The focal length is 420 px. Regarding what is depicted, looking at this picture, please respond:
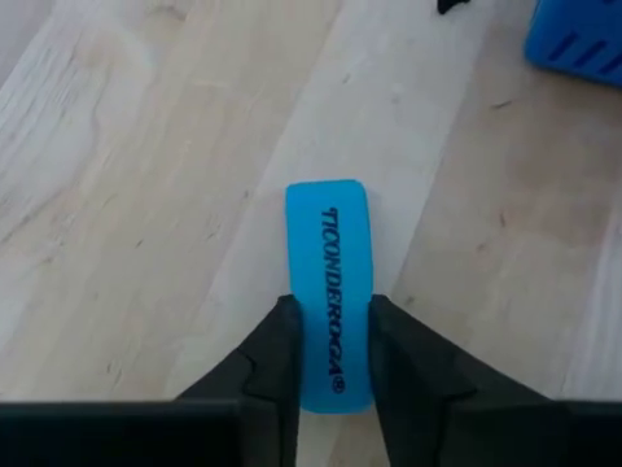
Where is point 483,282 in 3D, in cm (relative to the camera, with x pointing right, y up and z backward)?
(4.3, -1.2, -10.7)

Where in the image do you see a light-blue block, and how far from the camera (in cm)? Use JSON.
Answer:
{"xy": [329, 265], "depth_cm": 10.3}

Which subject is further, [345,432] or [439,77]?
[439,77]

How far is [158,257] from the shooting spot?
0.108 metres

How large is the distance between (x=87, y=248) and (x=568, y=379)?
0.125 meters

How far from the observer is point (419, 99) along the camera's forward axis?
11.7cm

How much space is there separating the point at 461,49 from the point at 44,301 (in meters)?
0.133

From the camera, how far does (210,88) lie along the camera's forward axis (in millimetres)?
118

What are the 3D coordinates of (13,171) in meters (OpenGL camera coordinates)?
(-0.084, 0.017, -0.113)

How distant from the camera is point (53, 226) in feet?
0.360

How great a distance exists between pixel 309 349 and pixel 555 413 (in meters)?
0.065

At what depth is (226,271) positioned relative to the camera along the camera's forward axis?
0.351 feet

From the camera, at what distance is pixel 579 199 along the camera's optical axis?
11.1 centimetres

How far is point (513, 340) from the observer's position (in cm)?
10.3

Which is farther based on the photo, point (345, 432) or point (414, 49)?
point (414, 49)

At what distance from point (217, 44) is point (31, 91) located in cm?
5.6

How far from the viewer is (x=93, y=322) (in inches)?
4.10
